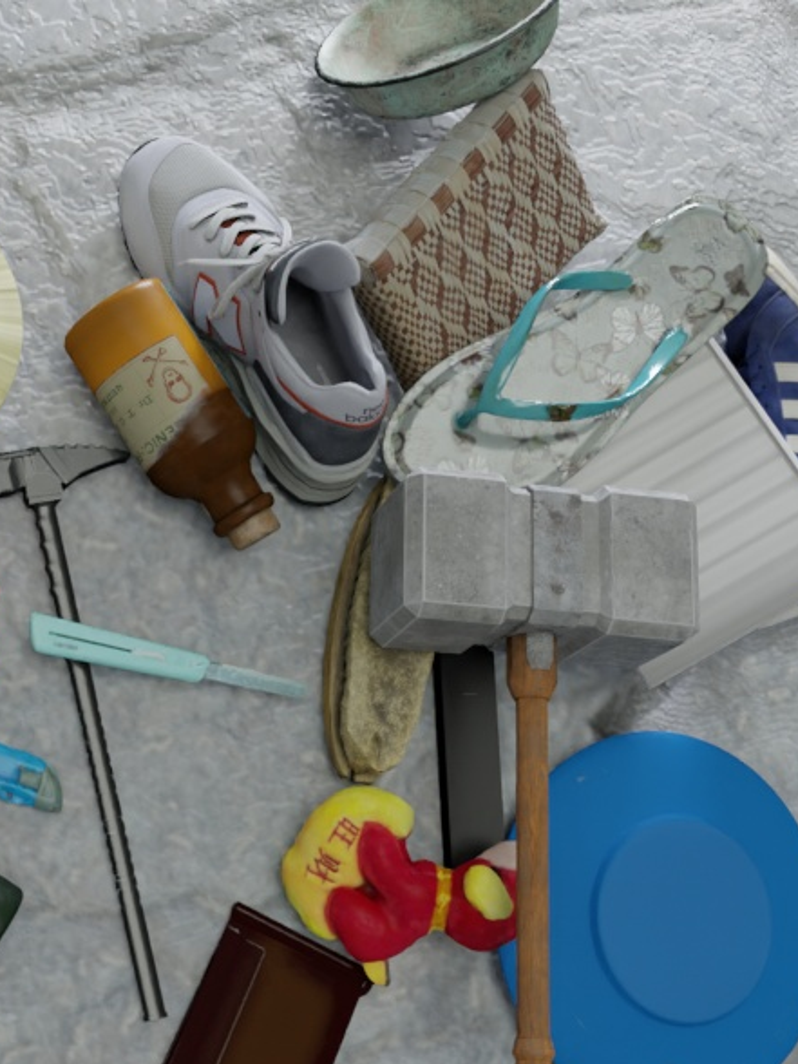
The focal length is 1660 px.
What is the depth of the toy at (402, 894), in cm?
92.1
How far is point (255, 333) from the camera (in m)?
0.890
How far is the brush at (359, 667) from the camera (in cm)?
95.8
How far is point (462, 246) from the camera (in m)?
0.968
